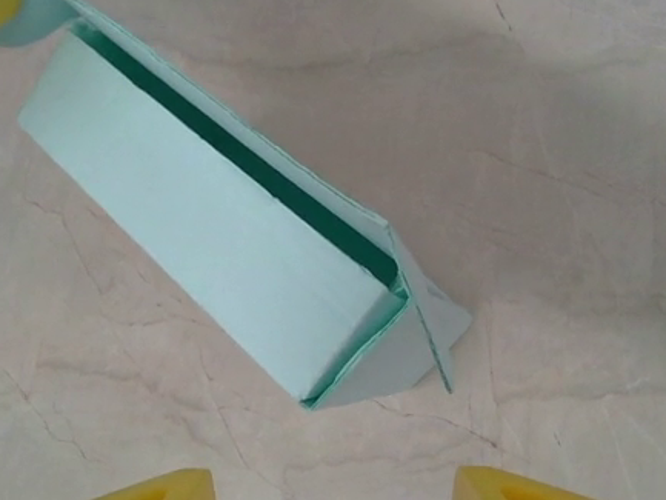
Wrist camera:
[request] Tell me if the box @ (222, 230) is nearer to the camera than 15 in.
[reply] yep
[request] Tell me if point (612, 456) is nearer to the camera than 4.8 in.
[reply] nope
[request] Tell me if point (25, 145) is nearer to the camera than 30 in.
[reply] yep
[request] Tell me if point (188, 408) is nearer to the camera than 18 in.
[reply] yep
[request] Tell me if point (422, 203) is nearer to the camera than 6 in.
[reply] nope
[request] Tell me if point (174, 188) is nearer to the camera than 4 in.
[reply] nope
